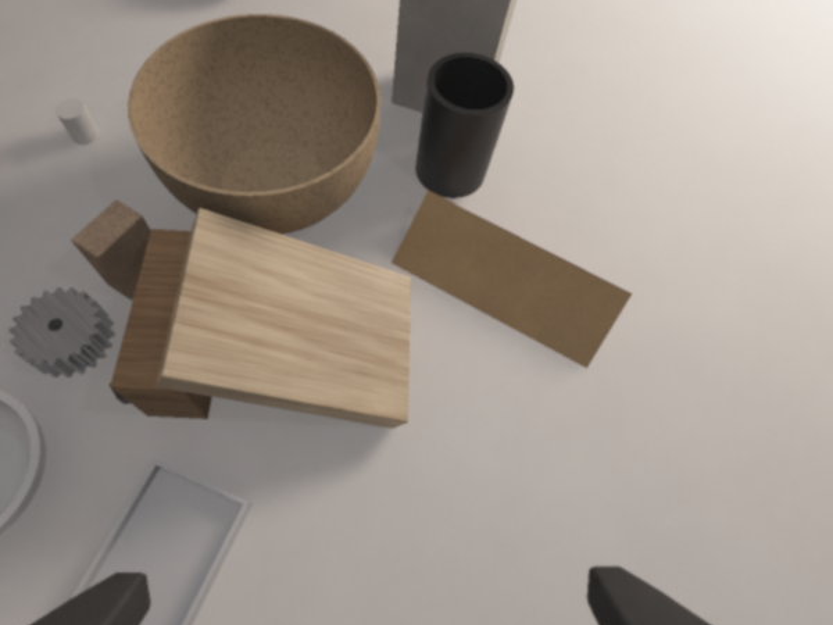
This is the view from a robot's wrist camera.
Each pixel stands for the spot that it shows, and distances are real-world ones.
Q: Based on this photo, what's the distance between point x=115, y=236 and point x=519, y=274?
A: 25.0cm
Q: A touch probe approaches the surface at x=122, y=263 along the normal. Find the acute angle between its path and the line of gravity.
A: 90 degrees
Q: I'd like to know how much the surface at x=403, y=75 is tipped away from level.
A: 90 degrees
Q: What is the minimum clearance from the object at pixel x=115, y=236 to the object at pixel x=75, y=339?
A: 1.5cm
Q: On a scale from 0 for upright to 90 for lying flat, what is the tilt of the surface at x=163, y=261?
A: 90 degrees
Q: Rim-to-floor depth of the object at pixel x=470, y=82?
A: 7.3cm
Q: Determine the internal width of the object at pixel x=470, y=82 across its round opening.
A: 4.7cm
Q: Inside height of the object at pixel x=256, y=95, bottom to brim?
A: 7.9cm
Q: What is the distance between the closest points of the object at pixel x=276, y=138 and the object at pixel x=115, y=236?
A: 2.2cm
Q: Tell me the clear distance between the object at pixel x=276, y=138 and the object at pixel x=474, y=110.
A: 3.1cm
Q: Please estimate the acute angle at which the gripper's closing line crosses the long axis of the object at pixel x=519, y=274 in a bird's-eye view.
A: 31 degrees
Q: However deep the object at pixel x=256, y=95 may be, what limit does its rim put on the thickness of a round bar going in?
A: 14.6cm
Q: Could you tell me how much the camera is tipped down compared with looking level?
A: 63 degrees
